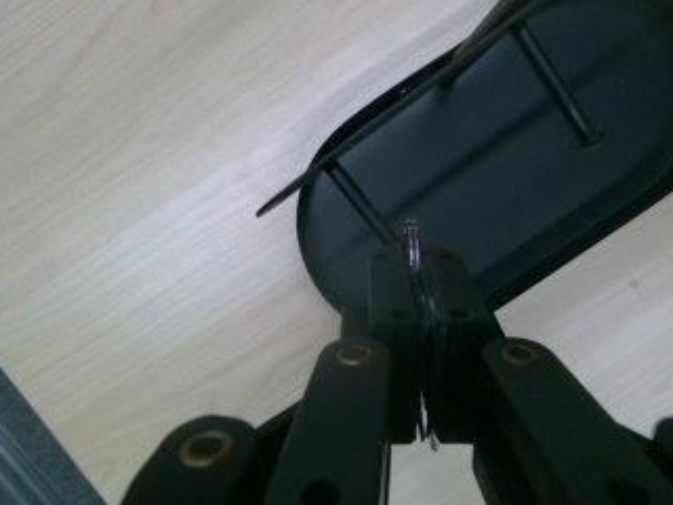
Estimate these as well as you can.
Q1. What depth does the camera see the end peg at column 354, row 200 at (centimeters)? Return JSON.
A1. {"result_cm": 30.8}

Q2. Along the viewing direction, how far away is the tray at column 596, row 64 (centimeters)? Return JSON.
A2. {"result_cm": 29.1}

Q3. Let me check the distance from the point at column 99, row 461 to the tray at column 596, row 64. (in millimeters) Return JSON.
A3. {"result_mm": 442}

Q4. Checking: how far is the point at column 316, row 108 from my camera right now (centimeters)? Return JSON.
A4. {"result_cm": 30.4}

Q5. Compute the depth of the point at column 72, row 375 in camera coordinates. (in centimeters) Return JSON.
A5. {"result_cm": 33.1}

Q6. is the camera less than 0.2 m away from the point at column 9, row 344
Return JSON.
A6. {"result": false}

